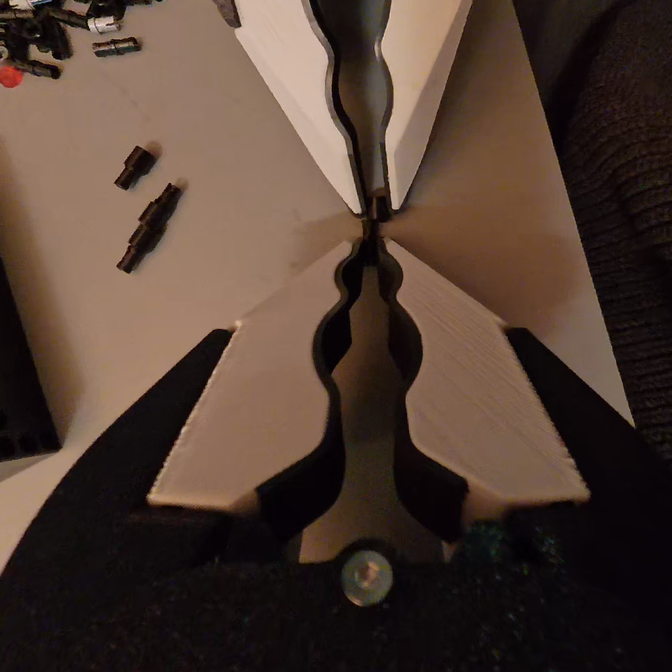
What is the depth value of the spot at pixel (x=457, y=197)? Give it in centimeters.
That's 15.3 cm.
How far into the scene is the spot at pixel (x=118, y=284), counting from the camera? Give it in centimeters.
Its depth is about 16.3 cm.
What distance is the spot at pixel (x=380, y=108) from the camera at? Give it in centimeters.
The depth is 16.1 cm.
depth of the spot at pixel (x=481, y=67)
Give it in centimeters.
Estimated at 15.8 cm.
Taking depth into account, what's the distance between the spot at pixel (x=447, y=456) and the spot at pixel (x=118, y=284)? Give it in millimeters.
The distance is about 135 mm.
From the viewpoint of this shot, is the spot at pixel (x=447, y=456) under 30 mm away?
No
